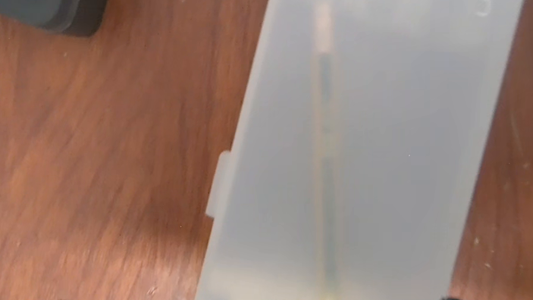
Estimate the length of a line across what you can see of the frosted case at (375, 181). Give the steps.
True size ≈ 7.1 cm
Edge pixels: (232, 145), (469, 206)
Apparent size = √((469 - 232)² + (206 - 145)²) = 245 px
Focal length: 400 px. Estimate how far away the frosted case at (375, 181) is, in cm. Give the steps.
Depth = focal length · true size / apparent size = 400 · 7.1 / 245 = 11.6 cm
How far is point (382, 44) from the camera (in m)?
0.120
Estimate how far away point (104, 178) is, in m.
0.147
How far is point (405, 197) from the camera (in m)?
0.117
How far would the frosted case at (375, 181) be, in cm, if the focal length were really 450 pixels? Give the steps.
Depth = focal length · true size / apparent size = 450 · 7.1 / 245 = 13.0 cm
